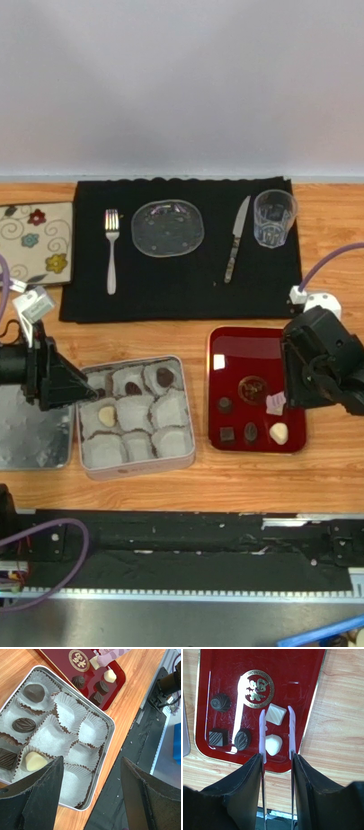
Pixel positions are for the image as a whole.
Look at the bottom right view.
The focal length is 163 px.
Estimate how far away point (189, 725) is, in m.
0.272
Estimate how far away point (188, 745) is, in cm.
27.7
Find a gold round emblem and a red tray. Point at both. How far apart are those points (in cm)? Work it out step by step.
Gold round emblem: pixel (257, 688), depth ≈ 24.3 cm
Red tray: pixel (295, 671), depth ≈ 23.2 cm
Offset in the image plane ≈ 6.1 cm
Depth offset = 24.3 − 23.2 = 1.1 cm
Straight-line distance = √(offset in the image plane² + depth offset²) = √(6.1² + 1.1²) = 6.2 cm
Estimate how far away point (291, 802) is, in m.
0.295
